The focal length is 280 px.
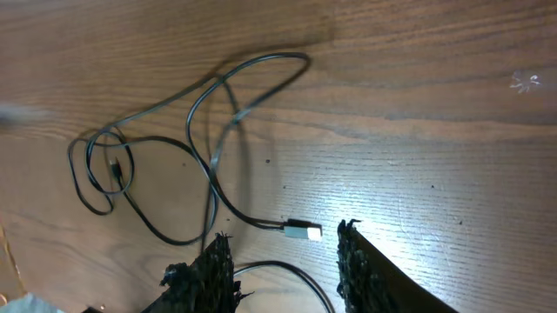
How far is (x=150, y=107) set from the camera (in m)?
0.371

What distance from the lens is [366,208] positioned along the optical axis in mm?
266

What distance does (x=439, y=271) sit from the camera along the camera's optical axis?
248mm

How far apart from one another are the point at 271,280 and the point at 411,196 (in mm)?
198

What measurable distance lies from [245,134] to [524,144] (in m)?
0.238

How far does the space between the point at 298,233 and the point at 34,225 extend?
0.696 meters

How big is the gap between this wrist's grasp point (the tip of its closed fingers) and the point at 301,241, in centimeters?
22.6

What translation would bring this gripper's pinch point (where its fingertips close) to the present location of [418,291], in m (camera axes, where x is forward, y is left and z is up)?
(-0.038, -0.029, 0.007)

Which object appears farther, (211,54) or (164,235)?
(164,235)

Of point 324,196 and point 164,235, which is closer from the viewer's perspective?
point 324,196

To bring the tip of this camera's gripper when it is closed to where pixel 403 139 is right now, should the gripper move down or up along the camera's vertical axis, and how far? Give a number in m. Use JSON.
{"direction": "up", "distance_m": 0.048}

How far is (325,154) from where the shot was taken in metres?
0.272

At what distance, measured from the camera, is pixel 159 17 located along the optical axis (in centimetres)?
32.7

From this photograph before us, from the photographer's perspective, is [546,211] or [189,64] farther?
[189,64]

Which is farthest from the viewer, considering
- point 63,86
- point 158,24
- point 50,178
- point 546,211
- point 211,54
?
point 50,178

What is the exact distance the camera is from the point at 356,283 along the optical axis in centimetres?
6.9

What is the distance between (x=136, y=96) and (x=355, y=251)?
38.4cm

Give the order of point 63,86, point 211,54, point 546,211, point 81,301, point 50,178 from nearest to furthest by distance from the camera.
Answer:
point 546,211 → point 211,54 → point 63,86 → point 50,178 → point 81,301

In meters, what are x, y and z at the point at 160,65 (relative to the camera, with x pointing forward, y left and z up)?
(0.345, 0.141, 0.110)

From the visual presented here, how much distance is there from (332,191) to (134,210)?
33.3cm

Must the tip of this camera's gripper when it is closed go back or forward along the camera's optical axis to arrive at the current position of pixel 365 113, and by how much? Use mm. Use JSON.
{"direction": "forward", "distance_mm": 151}

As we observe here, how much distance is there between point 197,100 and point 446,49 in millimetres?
250

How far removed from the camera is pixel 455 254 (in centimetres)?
23.9

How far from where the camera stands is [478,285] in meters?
0.236

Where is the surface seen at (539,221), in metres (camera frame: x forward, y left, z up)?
(0.206, -0.194, -0.049)

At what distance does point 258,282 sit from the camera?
35.7cm

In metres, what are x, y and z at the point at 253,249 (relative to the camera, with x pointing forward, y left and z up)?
(0.347, 0.027, -0.117)
